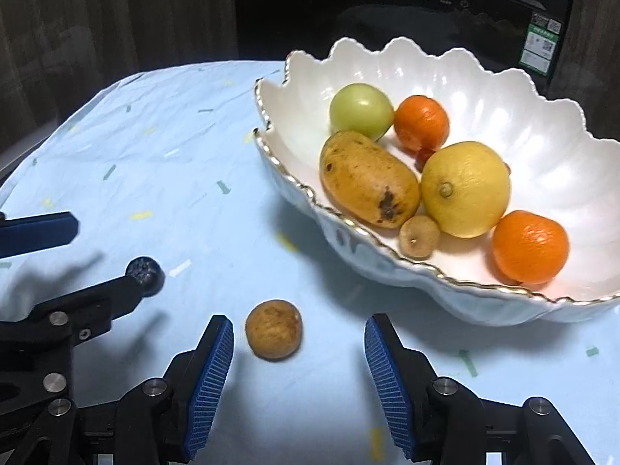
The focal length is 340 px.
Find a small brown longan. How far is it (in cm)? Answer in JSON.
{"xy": [273, 329], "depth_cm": 13.7}
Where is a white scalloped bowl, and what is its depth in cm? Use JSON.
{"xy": [583, 164], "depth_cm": 19.7}
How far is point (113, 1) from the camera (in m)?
0.397
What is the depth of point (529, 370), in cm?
13.4
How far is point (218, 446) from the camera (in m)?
0.118
